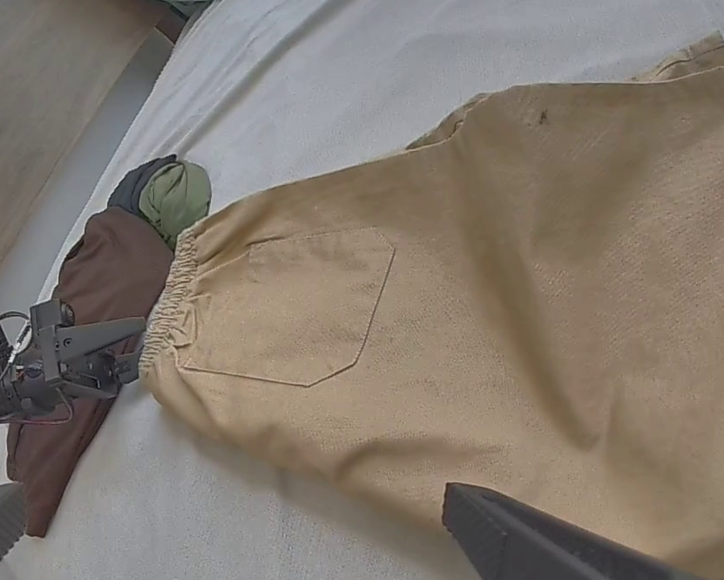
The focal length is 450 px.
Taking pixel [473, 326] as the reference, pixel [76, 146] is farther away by 66.3 cm.
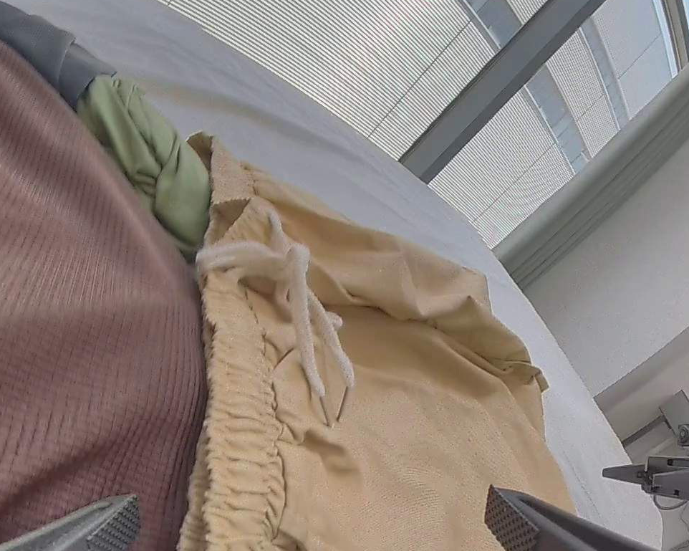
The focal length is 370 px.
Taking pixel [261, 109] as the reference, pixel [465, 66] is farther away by 83.3 cm.
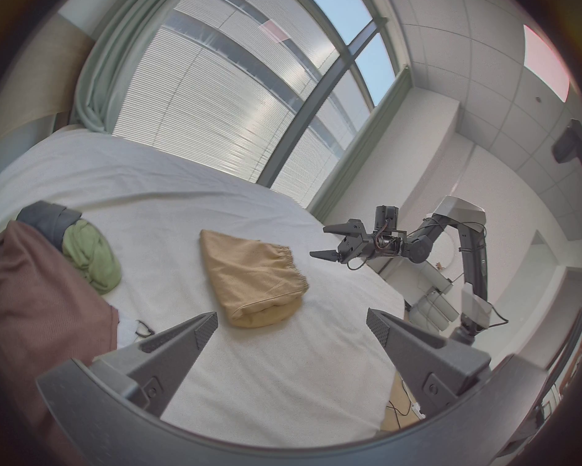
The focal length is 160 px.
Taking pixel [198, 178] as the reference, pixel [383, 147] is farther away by 119.4 cm.
